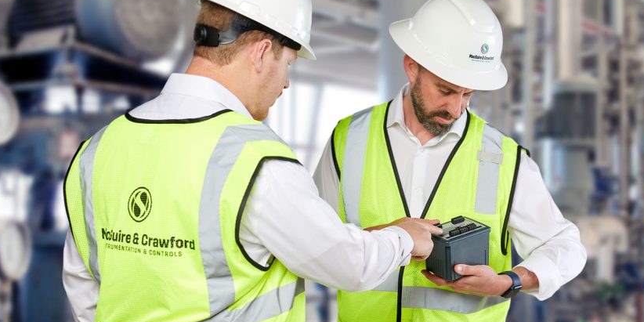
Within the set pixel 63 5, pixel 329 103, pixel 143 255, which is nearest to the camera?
pixel 143 255

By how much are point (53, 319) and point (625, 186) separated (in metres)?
4.29

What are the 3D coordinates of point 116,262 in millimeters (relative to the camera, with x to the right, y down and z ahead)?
(-315, 155, 1033)

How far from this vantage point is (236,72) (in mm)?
1109

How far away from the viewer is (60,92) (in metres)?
2.65

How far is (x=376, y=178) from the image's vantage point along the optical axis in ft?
4.89

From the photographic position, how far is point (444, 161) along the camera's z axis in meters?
1.49

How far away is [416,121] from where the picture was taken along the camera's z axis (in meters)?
1.56

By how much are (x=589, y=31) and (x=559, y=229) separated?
5763 millimetres

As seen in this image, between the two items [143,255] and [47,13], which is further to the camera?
[47,13]

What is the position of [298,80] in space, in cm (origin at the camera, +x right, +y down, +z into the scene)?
(-14, -49, 411)

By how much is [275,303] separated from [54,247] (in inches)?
78.4

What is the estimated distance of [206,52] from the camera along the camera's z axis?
3.64ft

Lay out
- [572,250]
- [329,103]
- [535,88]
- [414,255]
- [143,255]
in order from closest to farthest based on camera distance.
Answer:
1. [143,255]
2. [414,255]
3. [572,250]
4. [329,103]
5. [535,88]

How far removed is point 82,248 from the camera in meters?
1.14

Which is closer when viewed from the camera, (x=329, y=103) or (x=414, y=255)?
(x=414, y=255)

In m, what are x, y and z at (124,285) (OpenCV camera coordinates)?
(-0.30, 0.19, 1.03)

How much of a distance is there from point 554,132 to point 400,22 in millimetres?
2978

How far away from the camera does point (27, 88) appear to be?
2.68 metres

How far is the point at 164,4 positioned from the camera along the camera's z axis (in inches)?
107

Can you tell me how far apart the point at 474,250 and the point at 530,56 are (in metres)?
3.53

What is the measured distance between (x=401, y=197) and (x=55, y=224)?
1.82 meters

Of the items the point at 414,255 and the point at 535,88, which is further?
the point at 535,88
